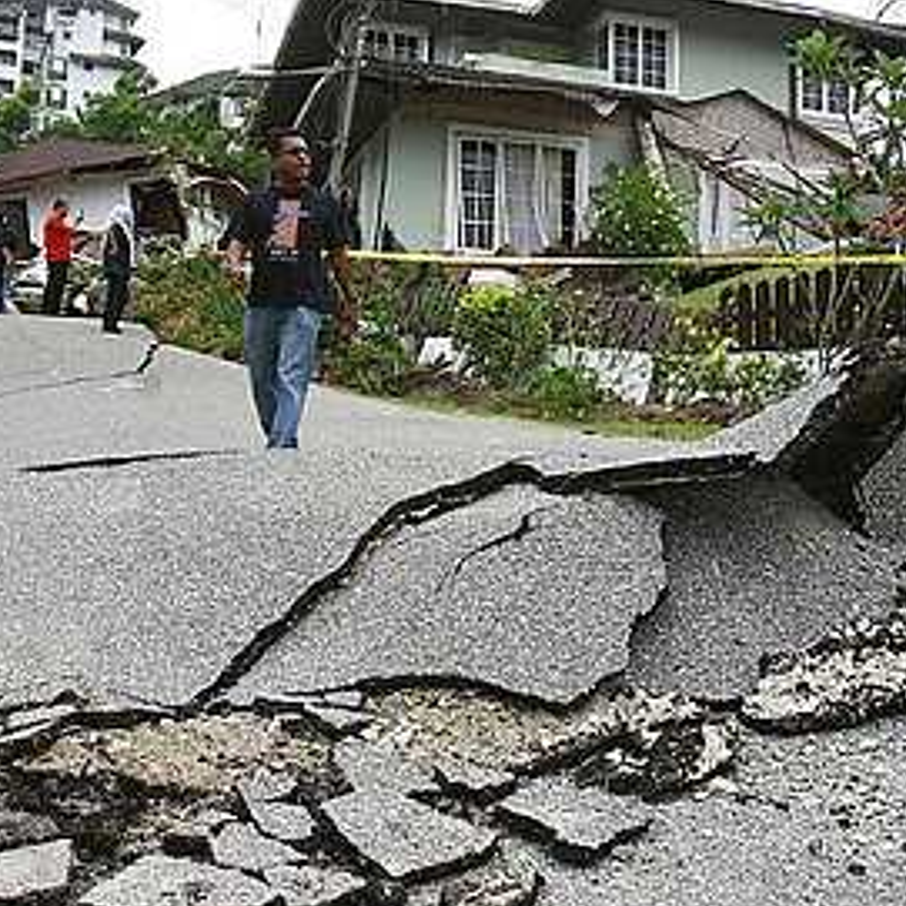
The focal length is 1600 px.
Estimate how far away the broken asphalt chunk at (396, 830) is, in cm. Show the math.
Edges: (320, 804), (473, 865)
Actual size ≈ 34.1 cm
Size in the image = √((473 - 320)² + (865 - 804)²) = 165 px
Depth = focal length × actual size / size in the image = 1600 × 34.1 / 165 = 330.7 cm
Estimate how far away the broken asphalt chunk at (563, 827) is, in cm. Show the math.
Edges: (498, 801), (637, 839)
Actual size ≈ 31.1 cm
Size in the image = √((637 - 498)² + (839 - 801)²) = 144 px
Depth = focal length × actual size / size in the image = 1600 × 31.1 / 144 = 345.6 cm
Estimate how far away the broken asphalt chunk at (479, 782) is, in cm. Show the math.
Edges: (431, 765), (515, 787)
Actual size ≈ 19.5 cm
Size in the image = √((515 - 431)² + (787 - 765)²) = 87 px
Depth = focal length × actual size / size in the image = 1600 × 19.5 / 87 = 358.6 cm
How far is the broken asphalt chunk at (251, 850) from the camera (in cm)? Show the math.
Edges: (209, 837), (305, 861)
Actual size ≈ 19.8 cm
Size in the image = √((305 - 209)² + (861 - 837)²) = 99 px
Depth = focal length × actual size / size in the image = 1600 × 19.8 / 99 = 320.0 cm
